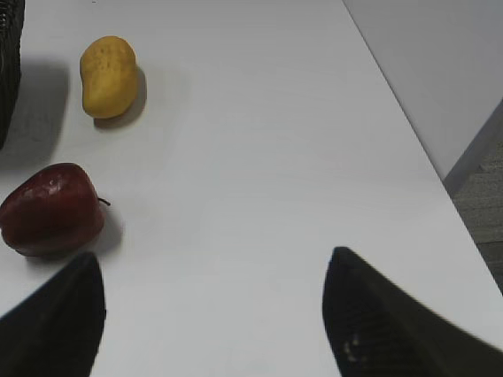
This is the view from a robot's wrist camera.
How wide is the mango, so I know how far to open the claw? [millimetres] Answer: 60 millimetres
